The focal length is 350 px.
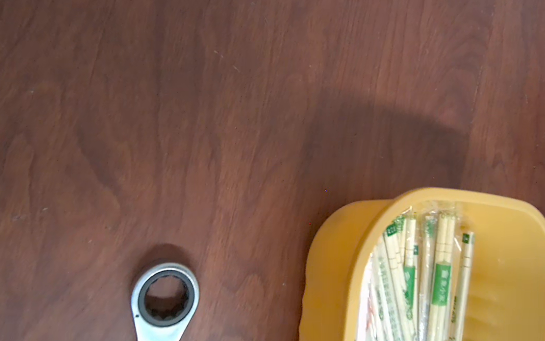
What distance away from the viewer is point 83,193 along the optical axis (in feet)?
0.551

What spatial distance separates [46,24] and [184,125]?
0.070m

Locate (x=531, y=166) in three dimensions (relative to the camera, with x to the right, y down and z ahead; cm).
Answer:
(23.5, -0.3, 29.9)

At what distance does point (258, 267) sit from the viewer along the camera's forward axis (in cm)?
20.0

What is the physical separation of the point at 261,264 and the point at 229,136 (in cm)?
7.0

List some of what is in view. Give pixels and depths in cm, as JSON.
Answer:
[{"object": "storage box", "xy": [530, 268], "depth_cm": 22.5}]

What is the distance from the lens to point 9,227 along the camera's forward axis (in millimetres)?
158

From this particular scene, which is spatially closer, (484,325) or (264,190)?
(264,190)

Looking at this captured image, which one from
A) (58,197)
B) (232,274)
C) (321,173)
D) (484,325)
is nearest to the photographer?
(58,197)

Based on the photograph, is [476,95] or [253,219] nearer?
[253,219]

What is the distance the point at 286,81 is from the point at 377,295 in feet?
0.456

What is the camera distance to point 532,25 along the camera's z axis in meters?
0.298

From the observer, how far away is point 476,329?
0.248 metres

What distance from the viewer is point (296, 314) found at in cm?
21.0

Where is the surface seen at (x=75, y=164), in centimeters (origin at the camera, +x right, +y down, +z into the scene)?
(-8.9, -0.2, 16.7)

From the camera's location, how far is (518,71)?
290 millimetres

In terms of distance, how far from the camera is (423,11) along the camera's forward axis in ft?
0.812

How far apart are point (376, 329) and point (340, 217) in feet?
0.268
